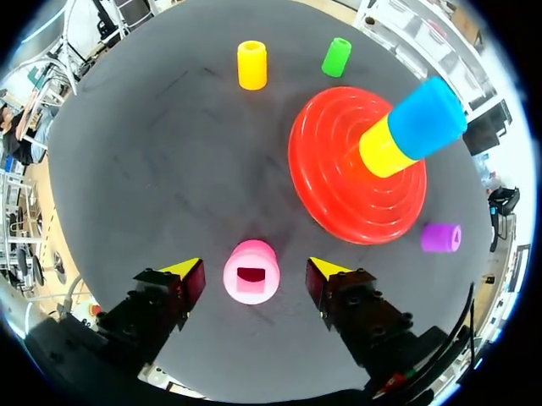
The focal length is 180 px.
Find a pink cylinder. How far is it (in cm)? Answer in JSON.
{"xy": [251, 270], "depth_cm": 9.9}
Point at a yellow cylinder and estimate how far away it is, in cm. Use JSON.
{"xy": [251, 52], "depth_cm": 12.5}
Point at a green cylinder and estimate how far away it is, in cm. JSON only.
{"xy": [337, 55], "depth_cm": 14.7}
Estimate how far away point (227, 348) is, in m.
0.137
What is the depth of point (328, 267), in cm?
8.7
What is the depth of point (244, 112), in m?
0.171
